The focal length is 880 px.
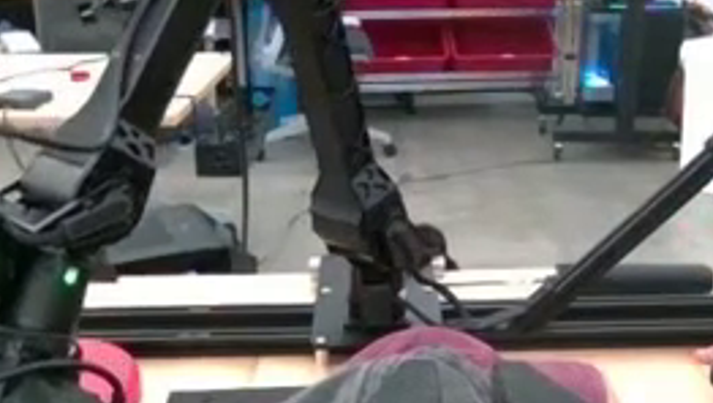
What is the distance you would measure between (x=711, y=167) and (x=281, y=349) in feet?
1.416

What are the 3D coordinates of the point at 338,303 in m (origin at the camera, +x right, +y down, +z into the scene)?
(-0.016, 0.097, 0.831)

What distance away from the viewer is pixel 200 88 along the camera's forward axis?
2.172 m

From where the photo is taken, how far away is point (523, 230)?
3195mm

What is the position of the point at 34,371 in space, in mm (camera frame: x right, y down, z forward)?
(-191, 102, 526)

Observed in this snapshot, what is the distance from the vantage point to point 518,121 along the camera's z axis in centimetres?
450.0

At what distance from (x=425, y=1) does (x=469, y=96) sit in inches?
34.59

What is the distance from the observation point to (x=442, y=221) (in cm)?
327.2

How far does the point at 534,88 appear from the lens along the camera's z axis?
4.104 metres

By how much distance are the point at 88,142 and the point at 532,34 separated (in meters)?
3.736

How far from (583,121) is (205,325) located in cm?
348.5

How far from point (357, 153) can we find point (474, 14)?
3327mm

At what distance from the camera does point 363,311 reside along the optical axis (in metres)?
0.827

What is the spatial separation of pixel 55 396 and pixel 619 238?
509mm

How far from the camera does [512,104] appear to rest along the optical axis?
4760mm

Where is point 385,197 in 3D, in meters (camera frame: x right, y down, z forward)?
(0.026, -0.003, 0.786)

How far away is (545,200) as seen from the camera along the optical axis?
3463 millimetres

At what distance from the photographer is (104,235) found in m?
0.573
